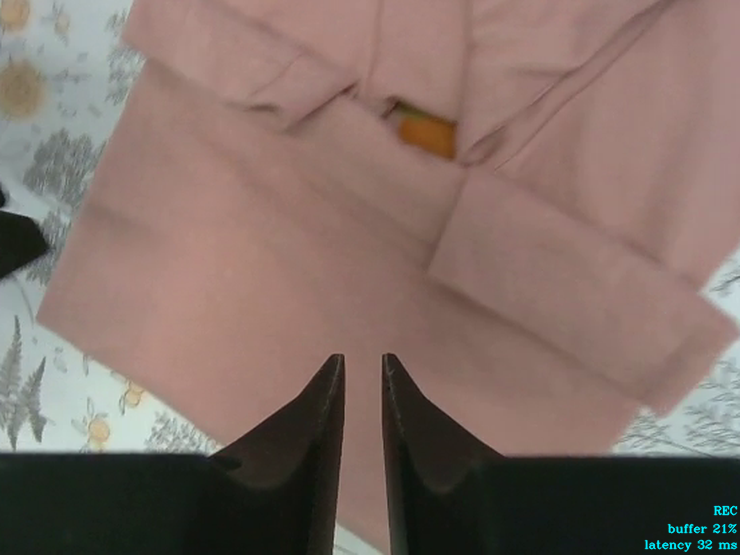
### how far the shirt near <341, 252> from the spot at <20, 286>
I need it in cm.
18.5 centimetres

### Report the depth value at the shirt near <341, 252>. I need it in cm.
23.2 centimetres

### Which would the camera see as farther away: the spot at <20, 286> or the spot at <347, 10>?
the spot at <20, 286>

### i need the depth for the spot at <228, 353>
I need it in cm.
24.6 centimetres

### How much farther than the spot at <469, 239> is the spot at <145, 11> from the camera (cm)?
3.1 centimetres

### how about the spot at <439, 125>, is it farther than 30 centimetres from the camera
nope

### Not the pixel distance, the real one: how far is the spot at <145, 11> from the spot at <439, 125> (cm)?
14.0 centimetres

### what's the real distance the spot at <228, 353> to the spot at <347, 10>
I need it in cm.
16.1 centimetres

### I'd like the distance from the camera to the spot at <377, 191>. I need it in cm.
22.7 centimetres

